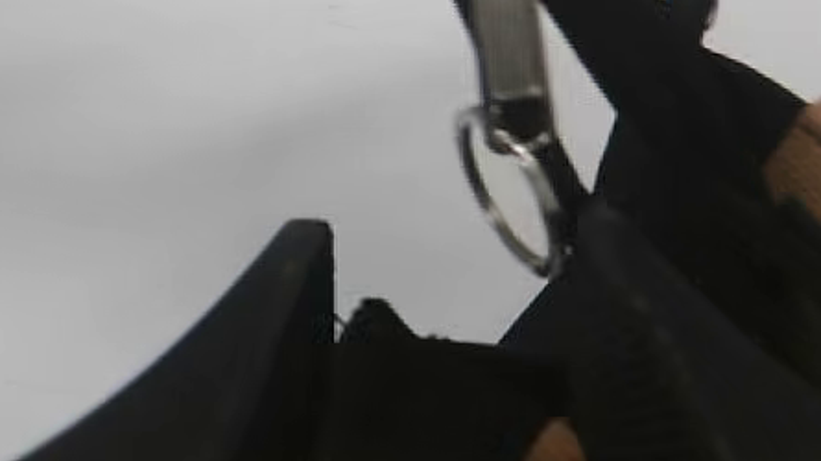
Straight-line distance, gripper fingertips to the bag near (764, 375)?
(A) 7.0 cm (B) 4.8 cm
(B) 4.8 cm
